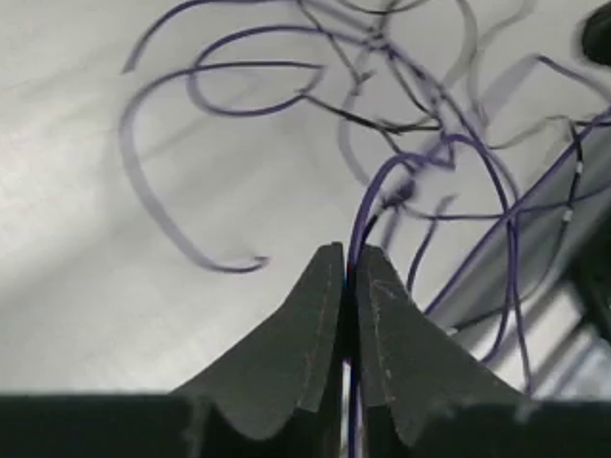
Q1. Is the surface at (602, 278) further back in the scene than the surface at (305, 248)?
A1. yep

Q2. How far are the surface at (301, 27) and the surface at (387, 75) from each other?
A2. About 52 mm, straight-line.

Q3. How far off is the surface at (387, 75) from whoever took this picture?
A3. The camera is 364 mm from the surface at (387, 75).

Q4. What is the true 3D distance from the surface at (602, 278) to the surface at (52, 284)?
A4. Best guess: 300 mm.

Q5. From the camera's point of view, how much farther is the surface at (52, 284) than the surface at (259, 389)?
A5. Roughly 196 mm farther from the camera.

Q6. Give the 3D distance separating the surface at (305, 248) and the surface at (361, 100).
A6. Roughly 77 mm.

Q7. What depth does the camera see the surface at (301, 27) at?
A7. The depth is 339 mm.

